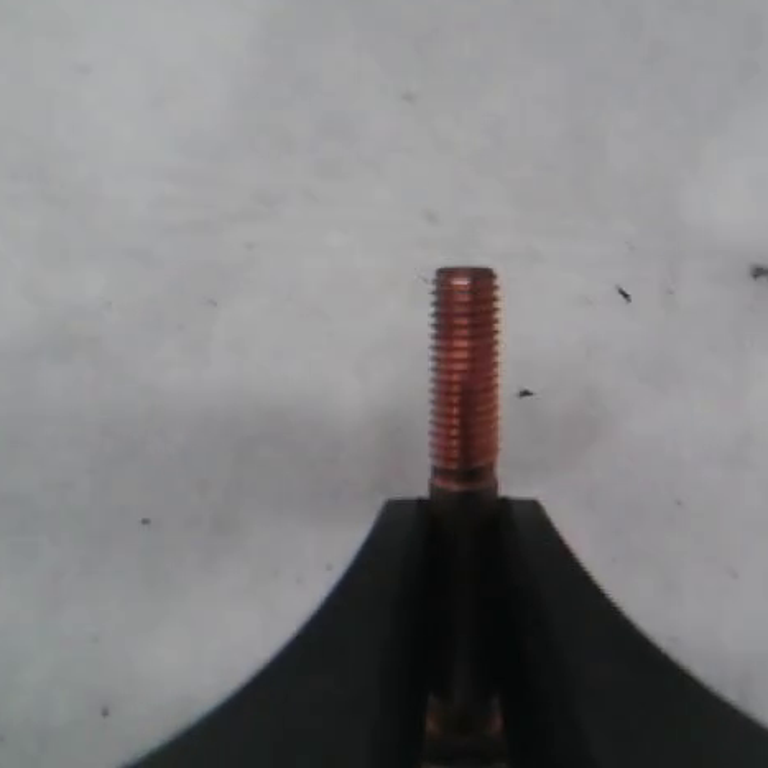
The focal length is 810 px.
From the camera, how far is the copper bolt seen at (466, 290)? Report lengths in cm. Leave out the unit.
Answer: 10.4
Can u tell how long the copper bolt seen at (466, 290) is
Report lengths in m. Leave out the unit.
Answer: 0.029
